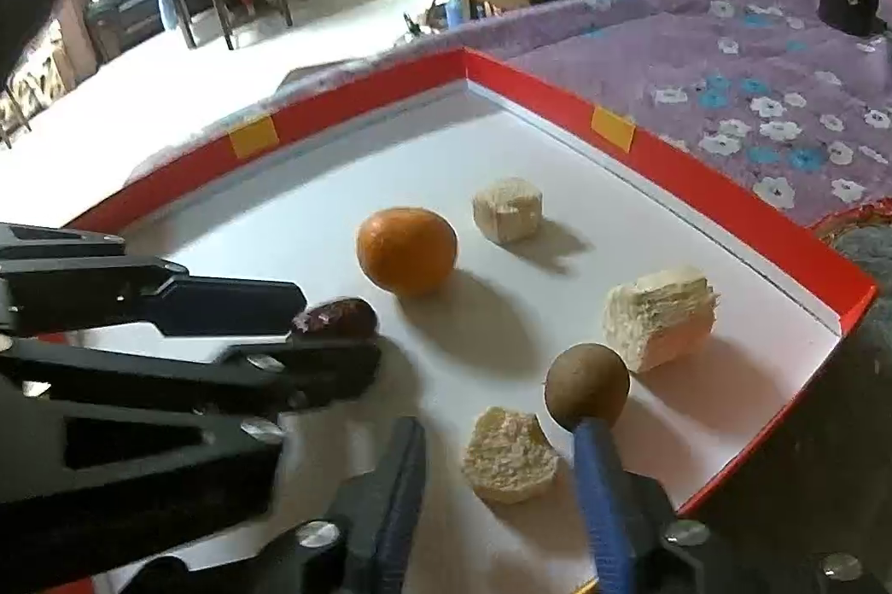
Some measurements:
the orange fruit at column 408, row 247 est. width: 0.03 m
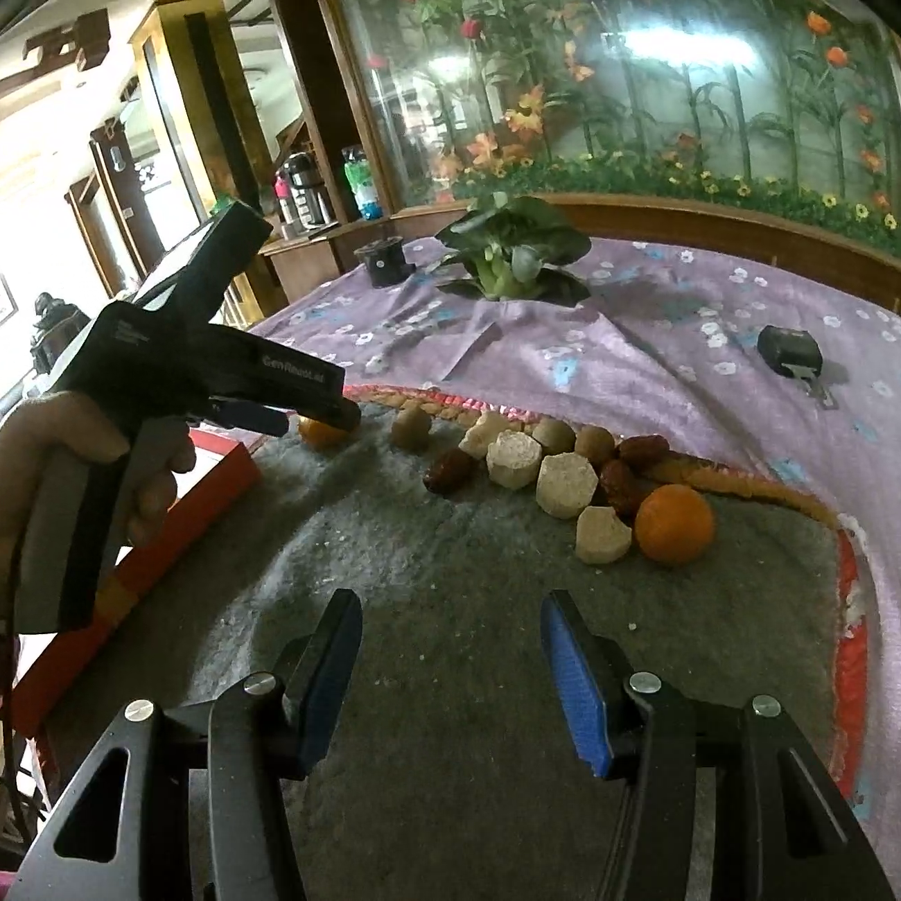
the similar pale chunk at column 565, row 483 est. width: 0.03 m
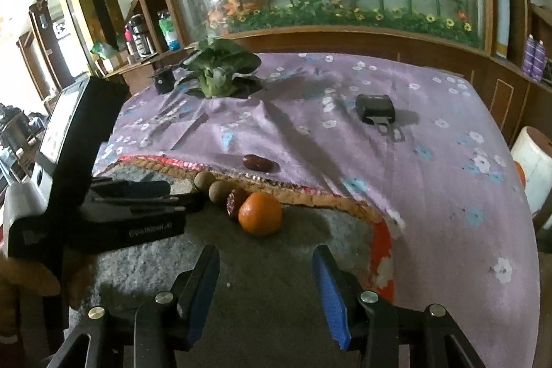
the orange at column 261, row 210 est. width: 0.03 m
